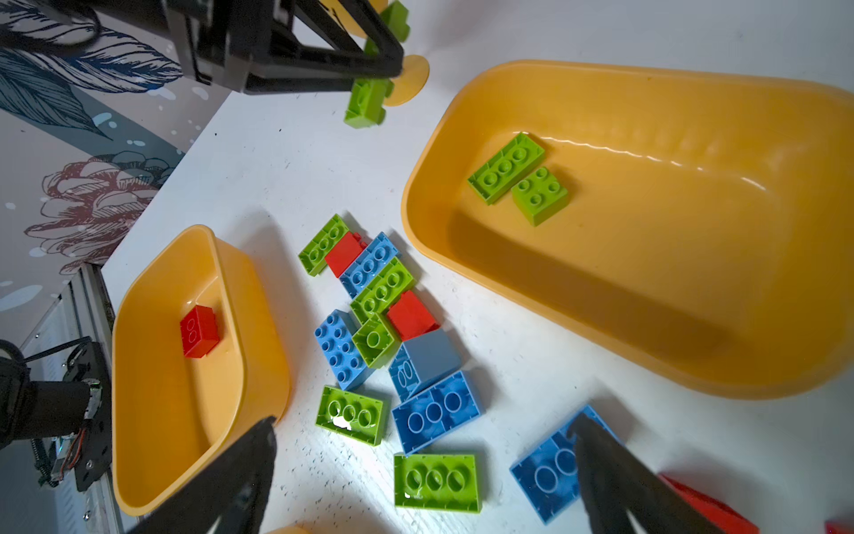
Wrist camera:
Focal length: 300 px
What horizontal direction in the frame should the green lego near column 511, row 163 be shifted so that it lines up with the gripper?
left
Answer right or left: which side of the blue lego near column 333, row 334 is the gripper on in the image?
right
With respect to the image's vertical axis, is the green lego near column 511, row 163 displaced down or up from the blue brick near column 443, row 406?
up
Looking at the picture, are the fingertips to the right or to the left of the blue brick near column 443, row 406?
left
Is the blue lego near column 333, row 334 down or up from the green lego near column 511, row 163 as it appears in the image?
down
